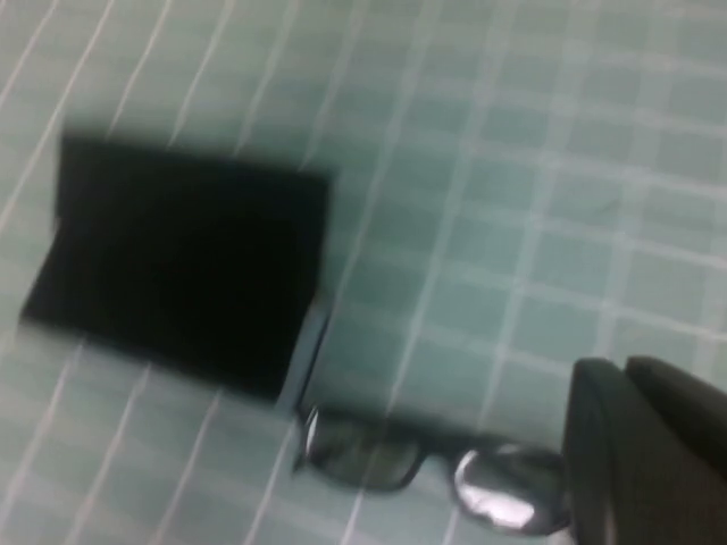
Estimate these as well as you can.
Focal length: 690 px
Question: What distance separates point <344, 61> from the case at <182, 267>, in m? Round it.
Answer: 0.18 metres

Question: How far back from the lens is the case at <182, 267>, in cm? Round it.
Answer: 37 centimetres

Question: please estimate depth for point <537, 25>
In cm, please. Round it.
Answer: 44 centimetres

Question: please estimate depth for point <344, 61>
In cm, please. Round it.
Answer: 46 centimetres

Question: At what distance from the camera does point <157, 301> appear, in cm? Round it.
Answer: 37 centimetres

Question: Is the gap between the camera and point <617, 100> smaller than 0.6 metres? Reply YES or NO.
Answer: YES

